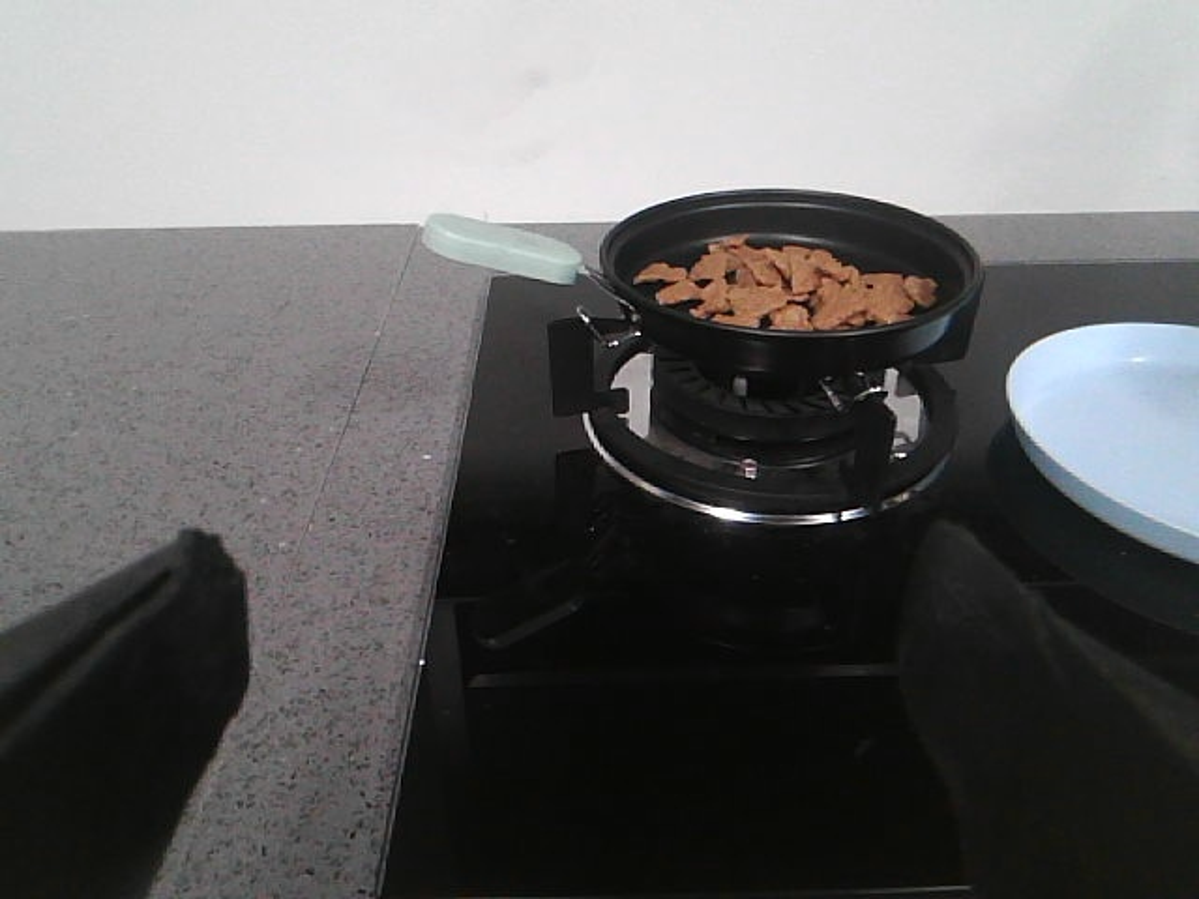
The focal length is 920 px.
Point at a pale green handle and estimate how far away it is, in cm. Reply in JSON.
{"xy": [473, 242], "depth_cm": 35.5}
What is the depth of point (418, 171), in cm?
66.1
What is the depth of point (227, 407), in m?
0.47
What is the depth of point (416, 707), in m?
0.31
